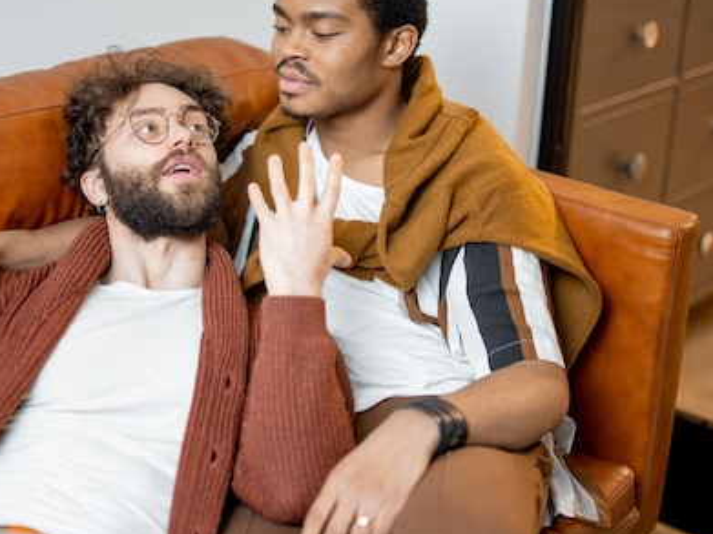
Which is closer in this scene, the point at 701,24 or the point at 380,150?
the point at 380,150

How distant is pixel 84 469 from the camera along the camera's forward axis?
66.8 inches

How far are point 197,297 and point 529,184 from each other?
0.52m

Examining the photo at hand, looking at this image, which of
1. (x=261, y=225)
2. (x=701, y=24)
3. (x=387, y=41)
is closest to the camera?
(x=261, y=225)

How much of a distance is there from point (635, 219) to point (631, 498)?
44cm

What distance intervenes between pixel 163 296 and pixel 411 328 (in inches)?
14.8

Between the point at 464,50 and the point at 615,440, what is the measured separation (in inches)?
41.9

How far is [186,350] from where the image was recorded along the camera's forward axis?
1.83 meters

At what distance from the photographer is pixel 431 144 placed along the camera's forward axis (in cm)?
201

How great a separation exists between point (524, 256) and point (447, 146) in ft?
0.66

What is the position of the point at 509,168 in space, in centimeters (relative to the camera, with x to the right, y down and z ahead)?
(22, -14, 199)

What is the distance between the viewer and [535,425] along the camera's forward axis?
179 cm

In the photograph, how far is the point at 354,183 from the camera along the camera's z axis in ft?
6.80

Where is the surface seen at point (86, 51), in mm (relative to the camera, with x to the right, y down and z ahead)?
(-538, -429, 2657)

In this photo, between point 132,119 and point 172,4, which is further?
point 172,4

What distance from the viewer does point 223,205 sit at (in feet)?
7.07

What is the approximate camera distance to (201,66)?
7.06 ft

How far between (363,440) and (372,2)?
669 millimetres

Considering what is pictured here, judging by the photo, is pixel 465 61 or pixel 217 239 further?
pixel 465 61

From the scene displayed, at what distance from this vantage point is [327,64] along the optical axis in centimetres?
203

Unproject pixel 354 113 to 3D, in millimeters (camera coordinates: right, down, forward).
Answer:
(-3, -238, 2097)

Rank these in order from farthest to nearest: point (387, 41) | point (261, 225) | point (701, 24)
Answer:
1. point (701, 24)
2. point (387, 41)
3. point (261, 225)

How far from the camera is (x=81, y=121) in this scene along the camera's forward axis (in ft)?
6.50
